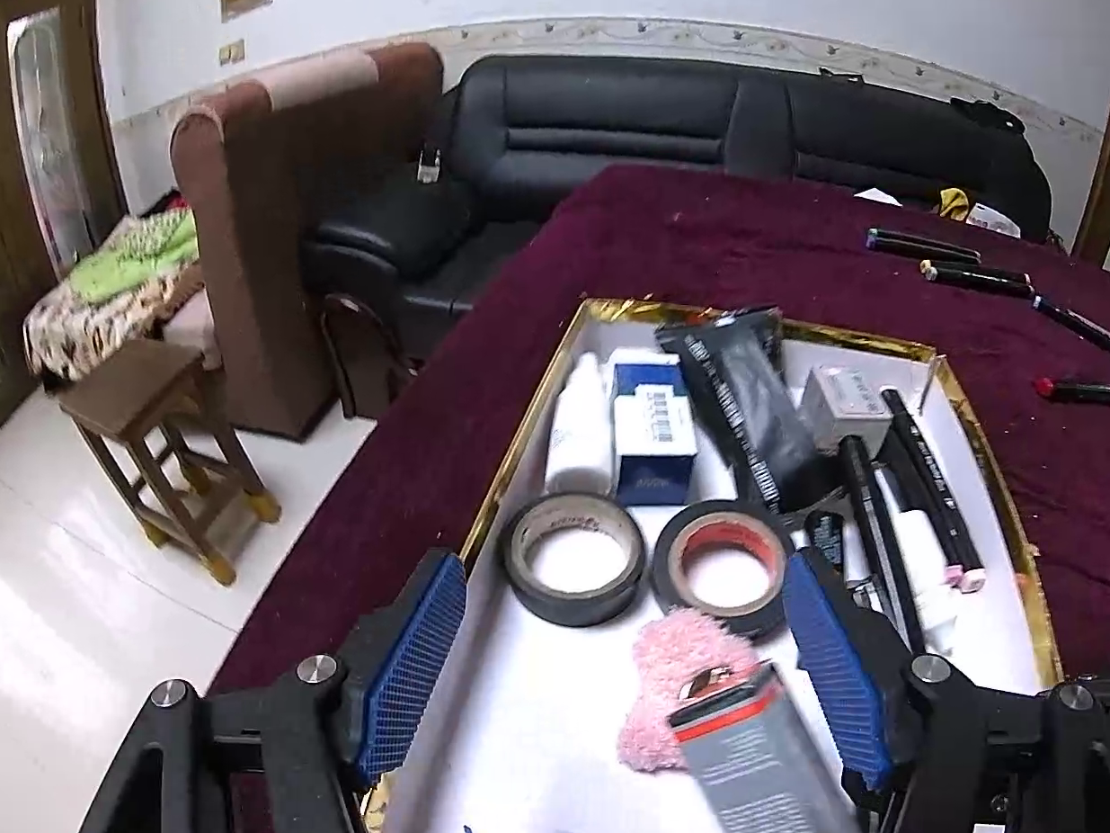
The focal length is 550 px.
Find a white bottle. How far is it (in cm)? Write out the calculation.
Location: (579, 451)
Edge pixels: (553, 421), (611, 425)
Size in the image = √((611 - 553)² + (425 - 421)²) = 58 px
Physical size ≈ 2.8 cm
Distance from the camera = focal length · physical size / size in the image = 550 · 2.8 / 58 = 26.6 cm
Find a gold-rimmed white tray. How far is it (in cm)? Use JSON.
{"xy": [514, 747], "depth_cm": 16.6}
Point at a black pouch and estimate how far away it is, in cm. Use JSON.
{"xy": [743, 406], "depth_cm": 25.8}
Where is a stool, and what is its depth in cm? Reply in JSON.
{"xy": [145, 386], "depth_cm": 78.1}
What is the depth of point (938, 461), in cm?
27.2
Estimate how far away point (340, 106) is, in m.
1.07
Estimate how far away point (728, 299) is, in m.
0.42
